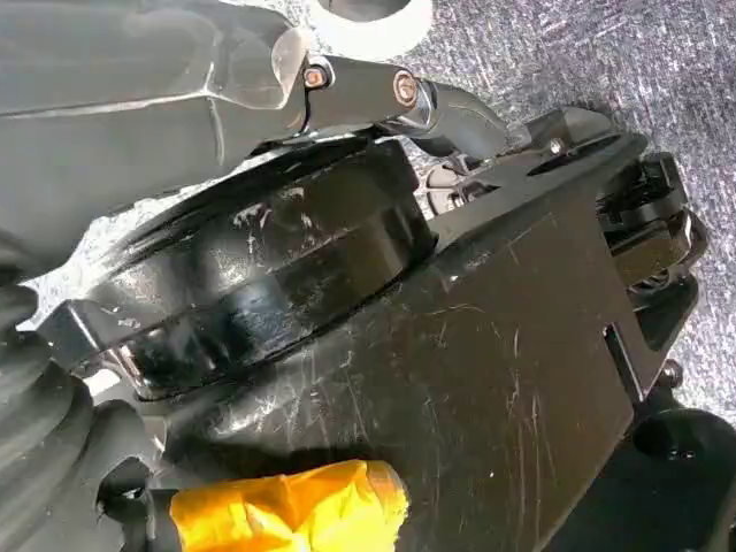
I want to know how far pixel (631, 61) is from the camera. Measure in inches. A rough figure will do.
12 in
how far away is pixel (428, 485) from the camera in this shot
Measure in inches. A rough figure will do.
4 in
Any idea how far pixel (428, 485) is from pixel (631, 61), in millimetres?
325 mm
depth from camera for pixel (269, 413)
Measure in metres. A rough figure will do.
0.08 m
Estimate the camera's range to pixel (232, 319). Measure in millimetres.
90 mm
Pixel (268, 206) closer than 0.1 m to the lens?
yep
